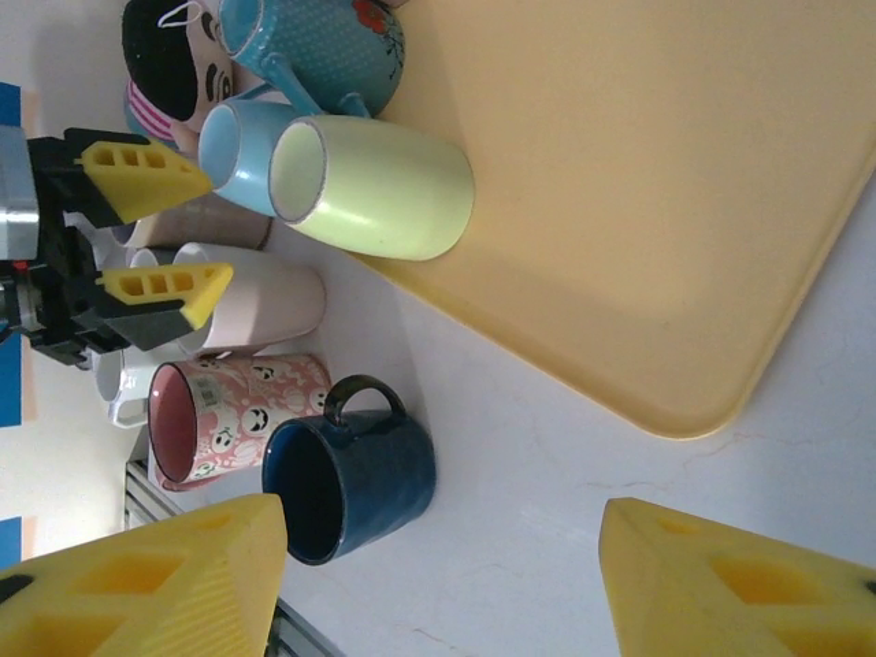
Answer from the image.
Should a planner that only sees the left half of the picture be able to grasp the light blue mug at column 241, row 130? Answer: yes
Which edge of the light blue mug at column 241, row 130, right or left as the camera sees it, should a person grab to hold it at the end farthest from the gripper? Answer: left
